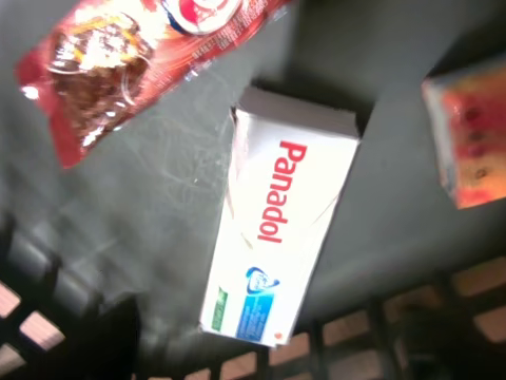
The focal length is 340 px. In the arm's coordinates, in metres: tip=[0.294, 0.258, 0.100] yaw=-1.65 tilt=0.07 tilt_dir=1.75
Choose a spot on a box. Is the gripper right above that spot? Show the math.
Box: at (297, 138)
Going straight down, the gripper lands at: (275, 206)
Gap right in the picture ≈ 0.008 m
Gap up in the picture ≈ 0.030 m
Picture right, in the arm's axes = (cos(yaw), sin(yaw)) = (cos(-1.65), sin(-1.65)) = (-0.079, -0.997)
Picture up, in the arm's axes = (-sin(yaw), cos(yaw)) = (0.997, -0.079)
Move = gap right * picture right + gap up * picture up = 0.008 * (-0.079, -0.997) + 0.030 * (0.997, -0.079) = (0.029, -0.010) m
Target = tip + move = (0.294, 0.258) + (0.029, -0.010) = (0.323, 0.248) m
Length of the move = sqrt(0.029^2 + (-0.010)^2) = 0.031 m
Lined up (within 0.02 m)? 0.031 >= 0.02, so no
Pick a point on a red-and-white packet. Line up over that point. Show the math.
Red-and-white packet: at (123, 48)
Going straight down, the gripper lands at: (275, 206)
Gap right in the picture ≈ -0.059 m
Gap up in the picture ≈ 0.062 m
Picture right, in the arm's axes = (cos(yaw), sin(yaw)) = (cos(-1.65), sin(-1.65)) = (-0.079, -0.997)
Picture up, in the arm's axes = (-sin(yaw), cos(yaw)) = (0.997, -0.079)
Move = gap right * picture right + gap up * picture up = -0.059 * (-0.079, -0.997) + 0.062 * (0.997, -0.079) = (0.066, 0.054) m
Target = tip + move = (0.294, 0.258) + (0.066, 0.054) = (0.360, 0.312) m
Length of the move = sqrt(0.066^2 + 0.054^2) = 0.085 m
Lined up before moving (within 0.02 m)? 0.085 >= 0.02, so no
